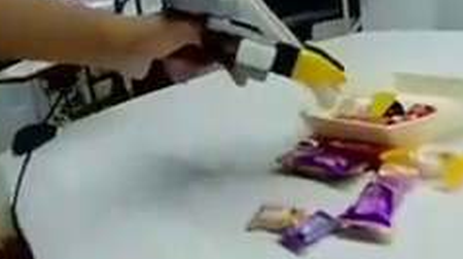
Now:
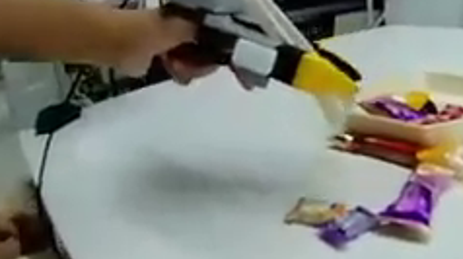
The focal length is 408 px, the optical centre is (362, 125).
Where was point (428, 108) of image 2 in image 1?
[395, 108]
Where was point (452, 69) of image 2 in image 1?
[421, 69]
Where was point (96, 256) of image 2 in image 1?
out of view
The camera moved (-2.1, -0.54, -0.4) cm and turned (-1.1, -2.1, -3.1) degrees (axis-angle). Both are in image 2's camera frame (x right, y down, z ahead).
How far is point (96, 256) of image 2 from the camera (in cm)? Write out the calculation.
Same point in image 1: out of view, so can't triangulate
Depth ~ 24.8 cm
